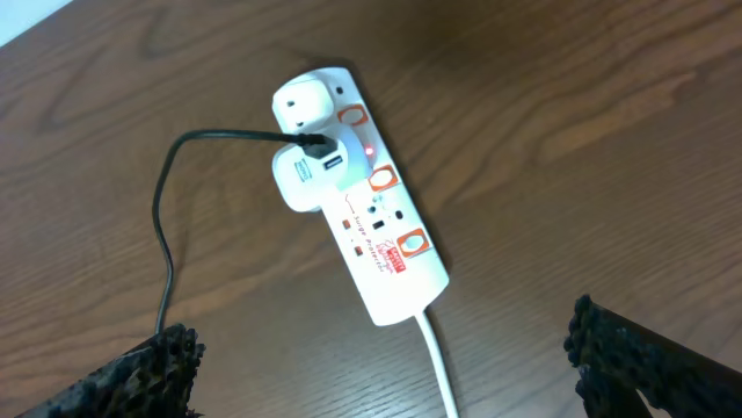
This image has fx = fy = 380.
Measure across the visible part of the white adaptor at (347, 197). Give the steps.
Real span ≈ 20.5 cm
Edge pixels: (290, 80), (406, 318)
Span in the image = √((406 − 290)² + (318 − 80)²) = 265 px
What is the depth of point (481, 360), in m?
0.288
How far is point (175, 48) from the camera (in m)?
0.356
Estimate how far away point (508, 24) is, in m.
0.299
